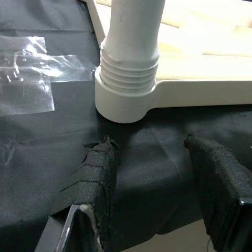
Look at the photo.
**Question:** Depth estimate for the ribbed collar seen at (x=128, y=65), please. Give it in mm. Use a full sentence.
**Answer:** In camera coordinates, the ribbed collar seen at (x=128, y=65) has a depth of 142 millimetres.

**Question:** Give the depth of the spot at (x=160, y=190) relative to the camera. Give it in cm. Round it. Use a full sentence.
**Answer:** Looking through the camera, the spot at (x=160, y=190) is about 15 centimetres away.

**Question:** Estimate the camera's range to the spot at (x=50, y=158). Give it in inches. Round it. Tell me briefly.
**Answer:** The spot at (x=50, y=158) sits 6 inches from the camera.

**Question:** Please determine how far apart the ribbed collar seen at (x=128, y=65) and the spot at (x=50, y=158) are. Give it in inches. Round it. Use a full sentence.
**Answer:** The spot at (x=50, y=158) lies at a distance from the ribbed collar seen at (x=128, y=65) of about 3 inches.

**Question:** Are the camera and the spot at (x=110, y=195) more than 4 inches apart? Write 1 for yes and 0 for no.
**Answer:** 0

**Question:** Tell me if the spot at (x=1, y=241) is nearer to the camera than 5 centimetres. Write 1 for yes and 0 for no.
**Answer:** 0

